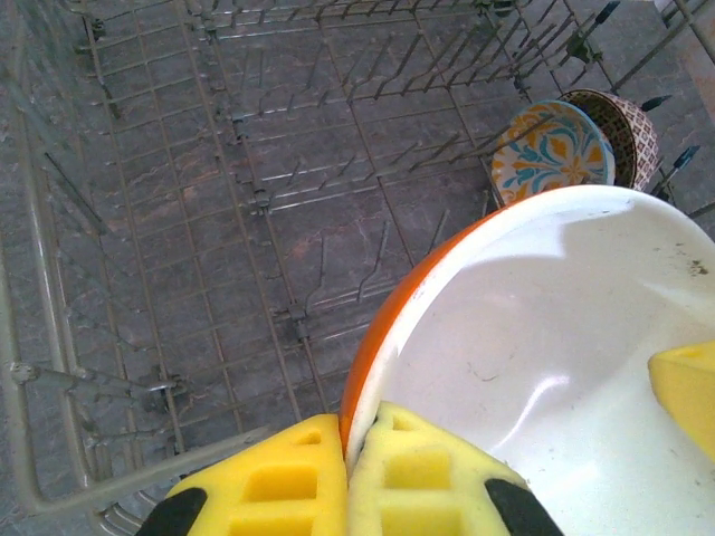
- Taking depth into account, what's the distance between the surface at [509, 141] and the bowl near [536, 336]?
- Close to 12.7 in.
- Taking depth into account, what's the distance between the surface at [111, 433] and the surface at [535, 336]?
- Close to 12.3 in.
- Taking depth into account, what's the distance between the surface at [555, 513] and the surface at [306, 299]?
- Close to 10.7 in.
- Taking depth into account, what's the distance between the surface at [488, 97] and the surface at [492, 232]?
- Close to 18.8 in.
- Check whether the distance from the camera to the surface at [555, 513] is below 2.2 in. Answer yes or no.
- No.
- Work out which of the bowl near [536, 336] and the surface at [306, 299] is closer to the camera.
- The bowl near [536, 336] is closer.
